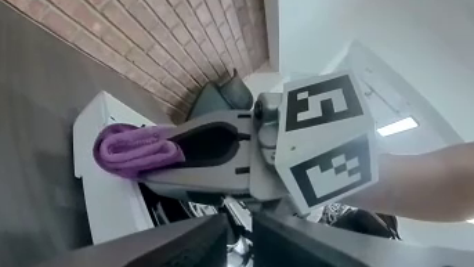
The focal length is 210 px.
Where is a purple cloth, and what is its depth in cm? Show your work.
Position in the image: (126, 151)
Endpoints: (138, 127), (138, 175)
Size in the image = 175 - 127 = 48 px
Physical size ≈ 4.1 cm
Depth = focal length · physical size / size in the image = 210 · 4.1 / 48 = 17.9 cm
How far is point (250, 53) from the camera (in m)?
1.299
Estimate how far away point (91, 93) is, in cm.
42.4
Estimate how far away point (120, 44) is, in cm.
61.9
